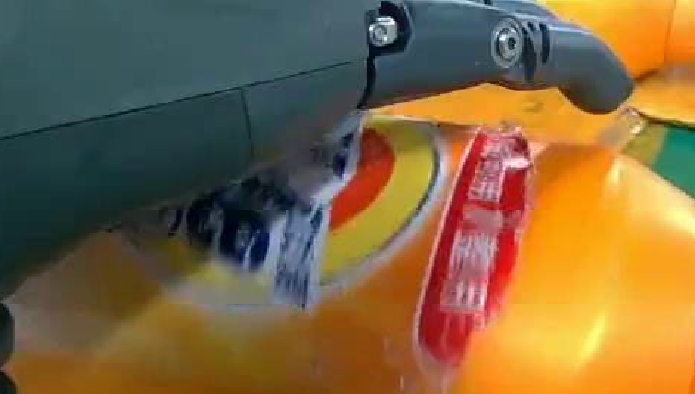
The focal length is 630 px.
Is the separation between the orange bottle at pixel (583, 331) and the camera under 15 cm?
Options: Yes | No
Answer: Yes
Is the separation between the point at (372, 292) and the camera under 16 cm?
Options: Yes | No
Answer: Yes
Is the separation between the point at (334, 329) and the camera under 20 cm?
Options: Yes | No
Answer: Yes
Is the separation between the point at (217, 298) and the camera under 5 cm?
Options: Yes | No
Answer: No
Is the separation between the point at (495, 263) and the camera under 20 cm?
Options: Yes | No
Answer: Yes
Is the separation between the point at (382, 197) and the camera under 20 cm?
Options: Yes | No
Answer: Yes
